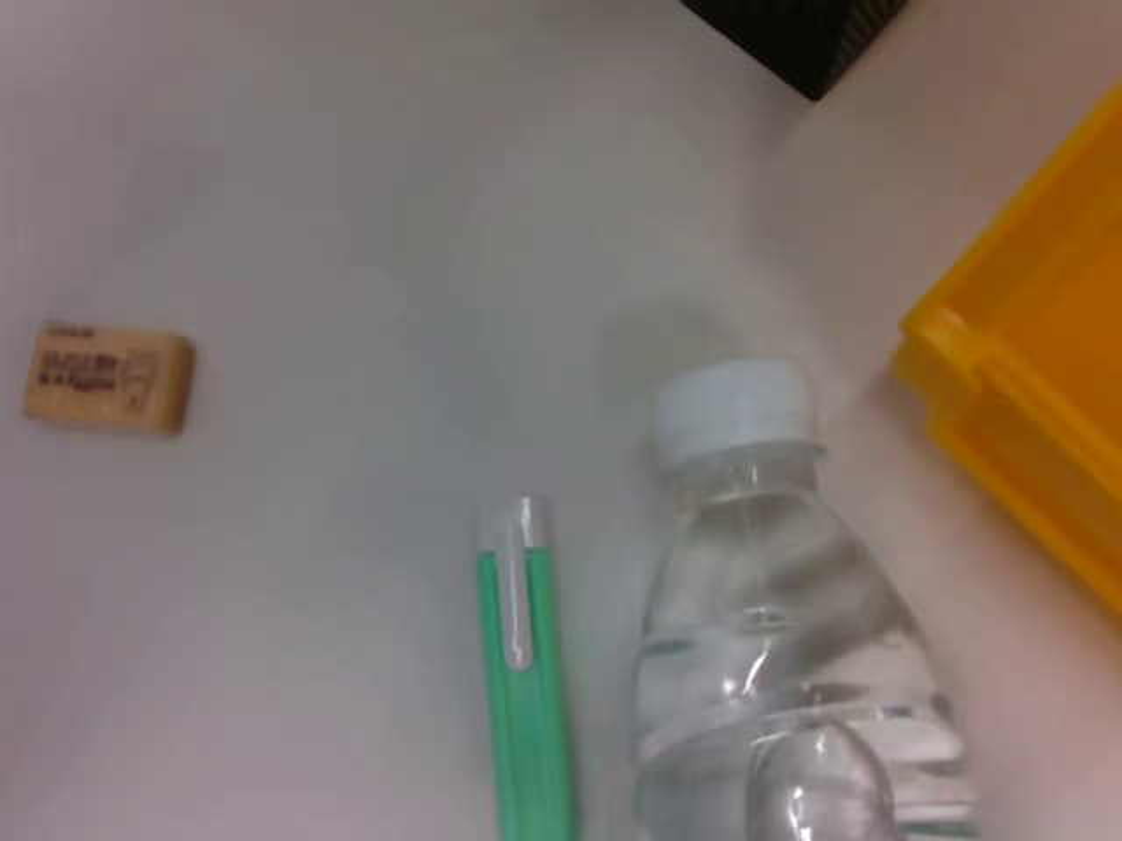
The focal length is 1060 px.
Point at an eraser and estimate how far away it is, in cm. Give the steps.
Position in the image: (111, 379)
Edge pixels: (105, 430), (114, 327)
Apparent span = sqrt((114 - 105)^2 + (430 - 327)^2) = 103 px
Actual span: about 2.3 cm
Depth = focal length * actual span / apparent span = 1060 * 2.3 / 103 = 23.7 cm
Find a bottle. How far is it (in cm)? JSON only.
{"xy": [789, 650], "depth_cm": 20.0}
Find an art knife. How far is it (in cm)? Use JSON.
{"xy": [528, 685], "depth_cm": 21.8}
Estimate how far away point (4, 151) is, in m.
0.263
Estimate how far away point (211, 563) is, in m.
0.237
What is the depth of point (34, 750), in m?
0.229
